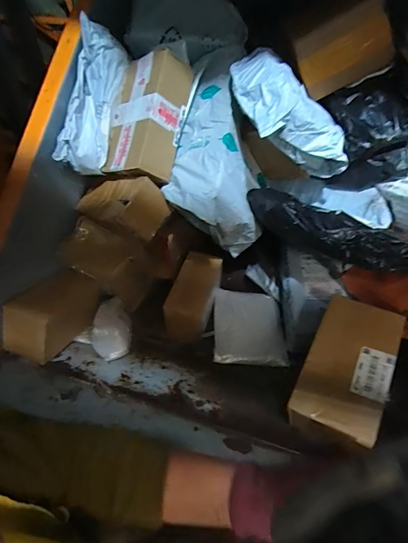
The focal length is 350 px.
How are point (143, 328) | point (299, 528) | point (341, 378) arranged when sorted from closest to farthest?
point (299, 528) → point (341, 378) → point (143, 328)

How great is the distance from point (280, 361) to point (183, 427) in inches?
9.50

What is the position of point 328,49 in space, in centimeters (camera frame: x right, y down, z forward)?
(18.9, -33.6, 51.8)

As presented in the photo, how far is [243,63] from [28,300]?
1.675 ft

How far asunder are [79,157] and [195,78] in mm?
248

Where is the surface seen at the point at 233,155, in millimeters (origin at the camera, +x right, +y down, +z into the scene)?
(49, -192, 574)

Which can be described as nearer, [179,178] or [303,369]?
[303,369]

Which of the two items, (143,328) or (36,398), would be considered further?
(143,328)

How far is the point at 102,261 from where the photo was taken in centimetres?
65.8

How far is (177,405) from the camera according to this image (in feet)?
1.749

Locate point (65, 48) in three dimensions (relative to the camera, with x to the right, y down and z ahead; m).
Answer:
(-0.223, -0.360, 0.547)

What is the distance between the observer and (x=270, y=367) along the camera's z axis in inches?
25.73

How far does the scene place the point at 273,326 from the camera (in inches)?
28.15

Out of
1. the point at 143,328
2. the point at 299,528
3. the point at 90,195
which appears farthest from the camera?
the point at 143,328

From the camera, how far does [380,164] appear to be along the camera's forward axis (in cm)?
56.4

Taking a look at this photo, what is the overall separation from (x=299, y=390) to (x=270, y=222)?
288 millimetres

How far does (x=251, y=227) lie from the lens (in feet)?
2.109

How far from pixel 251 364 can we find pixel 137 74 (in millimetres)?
545

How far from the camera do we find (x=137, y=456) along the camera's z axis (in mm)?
331

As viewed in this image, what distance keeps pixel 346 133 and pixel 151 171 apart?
32.5 cm

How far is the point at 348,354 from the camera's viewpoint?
517 millimetres

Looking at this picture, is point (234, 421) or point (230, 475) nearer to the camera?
point (230, 475)

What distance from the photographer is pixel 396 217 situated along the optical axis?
590 mm
